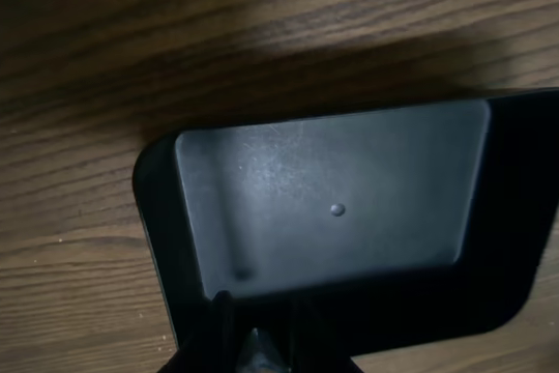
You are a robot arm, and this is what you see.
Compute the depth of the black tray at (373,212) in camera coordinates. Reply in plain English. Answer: The depth of the black tray at (373,212) is 18.9 cm.
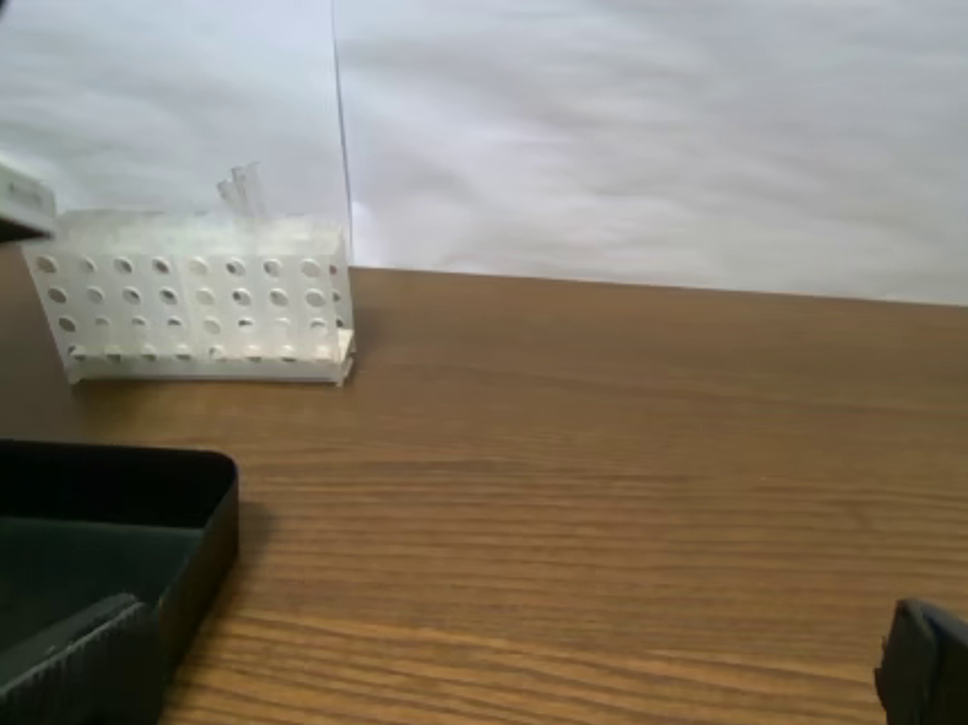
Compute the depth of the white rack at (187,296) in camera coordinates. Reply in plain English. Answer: The depth of the white rack at (187,296) is 45.4 cm.
